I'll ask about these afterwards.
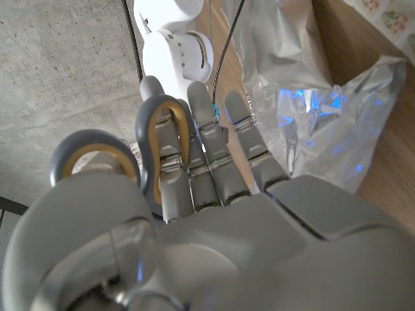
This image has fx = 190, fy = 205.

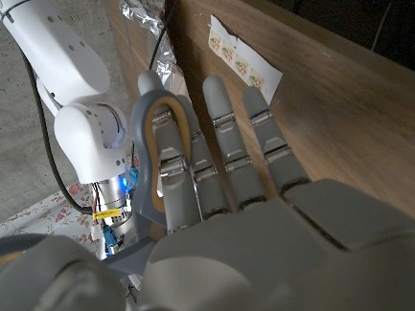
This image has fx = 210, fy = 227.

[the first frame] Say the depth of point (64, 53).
about 0.683 m
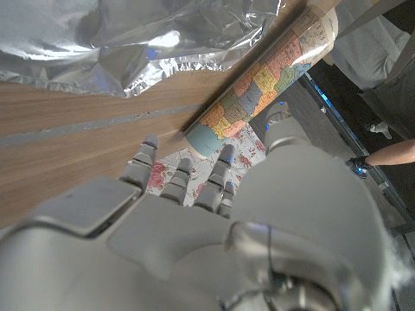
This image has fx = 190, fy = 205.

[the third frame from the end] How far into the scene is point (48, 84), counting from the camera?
about 0.738 m
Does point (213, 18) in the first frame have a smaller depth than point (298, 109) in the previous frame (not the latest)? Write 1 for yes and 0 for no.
0
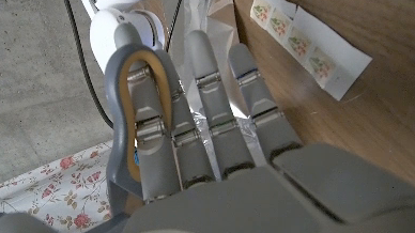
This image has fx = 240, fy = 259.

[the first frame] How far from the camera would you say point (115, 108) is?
about 0.954 m
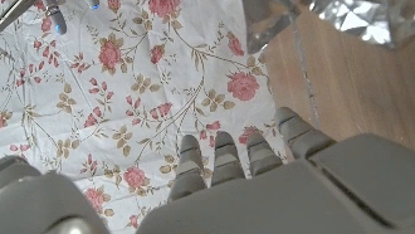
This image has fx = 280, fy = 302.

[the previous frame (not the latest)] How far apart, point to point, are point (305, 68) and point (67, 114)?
about 0.995 m
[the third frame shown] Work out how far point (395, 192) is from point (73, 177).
about 2.241 m
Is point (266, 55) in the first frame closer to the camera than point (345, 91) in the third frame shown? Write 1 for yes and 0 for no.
1
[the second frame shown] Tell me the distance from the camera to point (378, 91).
about 0.144 m
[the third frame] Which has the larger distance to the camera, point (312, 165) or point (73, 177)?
point (73, 177)
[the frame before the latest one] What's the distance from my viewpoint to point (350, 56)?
about 0.176 m
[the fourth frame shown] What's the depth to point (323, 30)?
about 0.188 m
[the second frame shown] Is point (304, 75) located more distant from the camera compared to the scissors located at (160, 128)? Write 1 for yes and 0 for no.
1
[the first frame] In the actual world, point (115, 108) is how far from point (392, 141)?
about 1.020 m
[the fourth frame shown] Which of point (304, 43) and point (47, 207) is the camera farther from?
point (47, 207)
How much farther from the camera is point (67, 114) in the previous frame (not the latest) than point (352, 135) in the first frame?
0.727 m
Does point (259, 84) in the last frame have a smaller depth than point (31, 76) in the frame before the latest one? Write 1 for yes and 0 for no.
1
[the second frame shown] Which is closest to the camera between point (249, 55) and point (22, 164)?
point (249, 55)
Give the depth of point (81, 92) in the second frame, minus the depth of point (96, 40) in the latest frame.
-0.405 m
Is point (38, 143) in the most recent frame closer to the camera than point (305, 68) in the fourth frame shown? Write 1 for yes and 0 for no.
0
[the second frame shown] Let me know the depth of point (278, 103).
about 0.213 m
